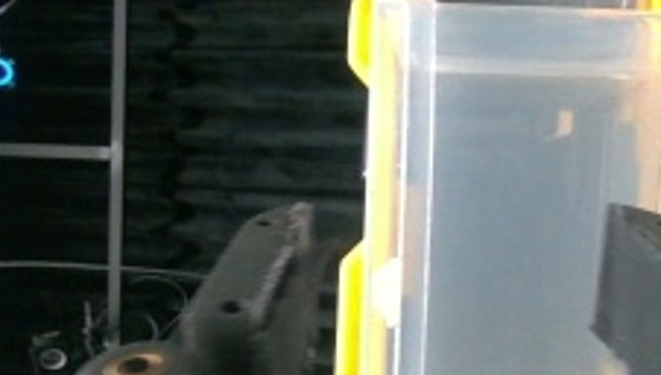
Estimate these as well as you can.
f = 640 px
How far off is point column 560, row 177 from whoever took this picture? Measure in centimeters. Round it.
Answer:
19 cm
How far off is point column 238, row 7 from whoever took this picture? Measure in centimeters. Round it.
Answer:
215 cm
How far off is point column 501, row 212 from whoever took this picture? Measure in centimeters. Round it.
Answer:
19 cm
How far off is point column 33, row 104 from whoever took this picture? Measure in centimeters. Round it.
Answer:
225 cm
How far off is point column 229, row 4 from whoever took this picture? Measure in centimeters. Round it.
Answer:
215 cm
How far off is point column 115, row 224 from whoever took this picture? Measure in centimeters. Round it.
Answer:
220 cm
